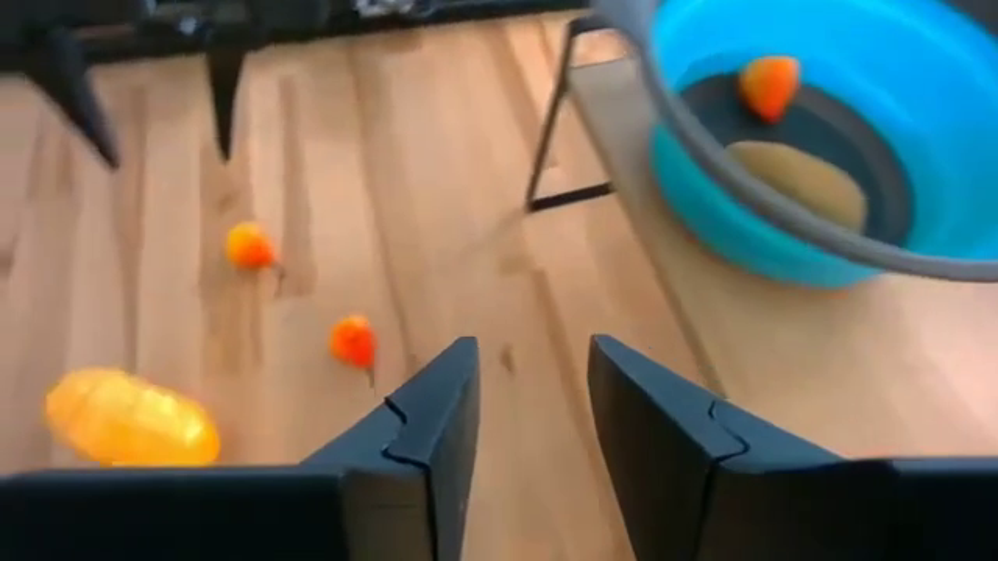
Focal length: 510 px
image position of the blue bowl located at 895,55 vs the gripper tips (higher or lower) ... higher
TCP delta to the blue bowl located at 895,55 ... right 0.200 m, then up 0.072 m, then forward 0.195 m
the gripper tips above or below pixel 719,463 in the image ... above
